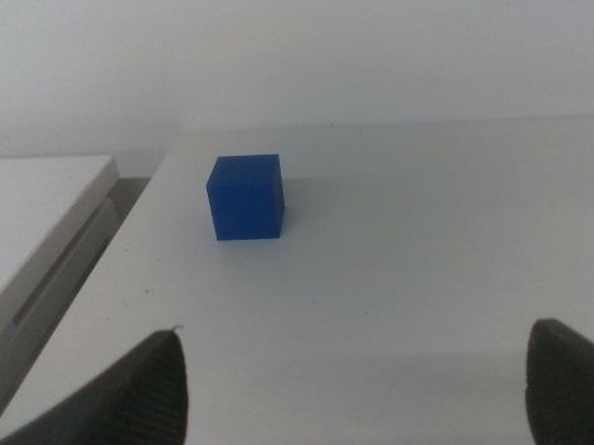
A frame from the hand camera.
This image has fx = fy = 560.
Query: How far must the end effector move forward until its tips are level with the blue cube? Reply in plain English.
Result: The remaining forward travel before the fingers are even with the blue cube is 29.4 cm.
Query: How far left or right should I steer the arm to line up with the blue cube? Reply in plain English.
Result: To be in line with the blue cube, the fingertips should slide 7.1 cm to the left.
